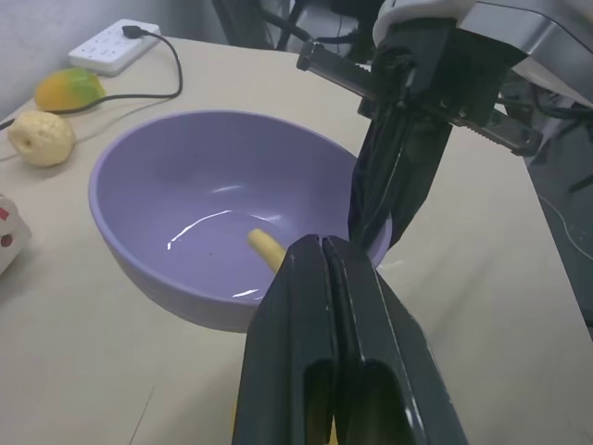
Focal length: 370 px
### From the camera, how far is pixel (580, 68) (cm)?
10.6 cm

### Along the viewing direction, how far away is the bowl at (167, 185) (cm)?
20.4 cm

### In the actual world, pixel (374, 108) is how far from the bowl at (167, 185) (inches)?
4.7 in

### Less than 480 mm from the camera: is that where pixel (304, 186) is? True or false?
True

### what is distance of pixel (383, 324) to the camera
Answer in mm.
62 mm

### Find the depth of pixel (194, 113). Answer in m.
0.204 m

